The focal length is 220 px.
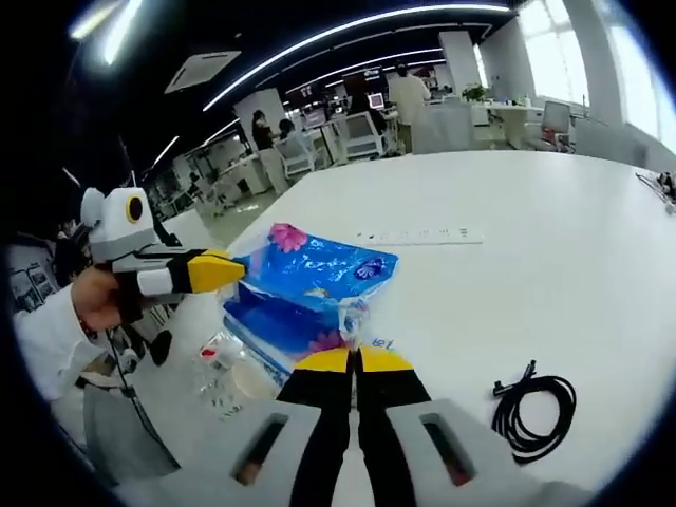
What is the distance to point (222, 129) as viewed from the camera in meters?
4.436

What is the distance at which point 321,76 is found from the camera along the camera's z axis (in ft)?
13.702

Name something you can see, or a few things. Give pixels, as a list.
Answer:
- white table (549, 254)

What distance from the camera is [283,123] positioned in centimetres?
267.6

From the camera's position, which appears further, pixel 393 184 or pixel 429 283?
pixel 393 184

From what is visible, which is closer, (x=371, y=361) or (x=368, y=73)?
(x=371, y=361)

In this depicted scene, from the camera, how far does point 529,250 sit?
30.8 cm

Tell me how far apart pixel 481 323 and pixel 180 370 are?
0.559m

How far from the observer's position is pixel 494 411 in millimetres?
155

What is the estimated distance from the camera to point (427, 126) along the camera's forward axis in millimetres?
1298

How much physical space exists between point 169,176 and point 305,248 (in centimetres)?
611.1

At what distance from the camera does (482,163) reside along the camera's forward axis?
65.3 centimetres

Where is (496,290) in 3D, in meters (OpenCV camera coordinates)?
(0.224, 0.066, 0.280)

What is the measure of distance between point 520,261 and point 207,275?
1.419 feet

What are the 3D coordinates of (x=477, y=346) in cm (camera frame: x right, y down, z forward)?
(16.4, 12.6, 22.9)

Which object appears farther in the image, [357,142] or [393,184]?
[357,142]

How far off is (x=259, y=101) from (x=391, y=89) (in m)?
3.975

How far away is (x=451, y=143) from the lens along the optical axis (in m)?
1.269
